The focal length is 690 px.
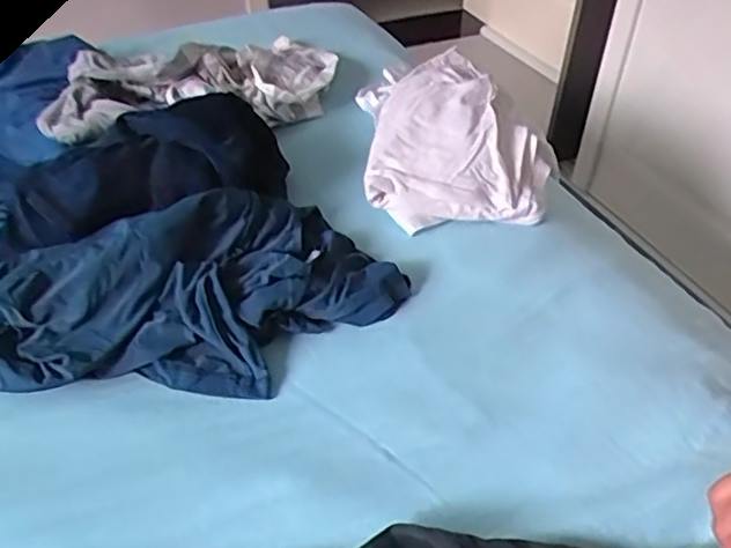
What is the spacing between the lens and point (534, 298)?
1.924ft

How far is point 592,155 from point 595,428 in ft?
3.343

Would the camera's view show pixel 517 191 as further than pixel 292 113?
No

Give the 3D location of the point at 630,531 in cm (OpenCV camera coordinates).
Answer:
(16.5, 16.0, 42.9)

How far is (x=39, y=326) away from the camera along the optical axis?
1.713ft

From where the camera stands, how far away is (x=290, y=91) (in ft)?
2.552

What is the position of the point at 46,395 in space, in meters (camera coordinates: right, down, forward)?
(-0.232, 0.089, 0.501)

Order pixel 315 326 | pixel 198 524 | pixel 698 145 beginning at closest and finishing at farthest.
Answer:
pixel 198 524 → pixel 315 326 → pixel 698 145

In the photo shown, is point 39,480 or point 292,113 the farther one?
point 292,113

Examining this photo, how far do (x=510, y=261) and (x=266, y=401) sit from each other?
253 mm

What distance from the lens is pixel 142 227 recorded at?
21.62 inches

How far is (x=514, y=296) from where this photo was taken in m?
0.588

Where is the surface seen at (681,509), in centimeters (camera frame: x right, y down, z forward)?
(20.1, 15.0, 43.9)

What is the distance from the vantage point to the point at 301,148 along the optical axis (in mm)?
820

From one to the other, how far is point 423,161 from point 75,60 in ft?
1.220

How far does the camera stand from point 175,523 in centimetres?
43.8

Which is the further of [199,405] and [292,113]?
[292,113]

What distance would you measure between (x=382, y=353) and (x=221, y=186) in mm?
201

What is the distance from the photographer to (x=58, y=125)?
2.161ft

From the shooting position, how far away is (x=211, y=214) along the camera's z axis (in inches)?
22.64

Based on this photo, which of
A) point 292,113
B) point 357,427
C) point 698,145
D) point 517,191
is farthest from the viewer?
point 698,145

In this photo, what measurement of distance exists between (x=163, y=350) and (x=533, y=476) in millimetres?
284

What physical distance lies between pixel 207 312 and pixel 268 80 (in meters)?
0.355
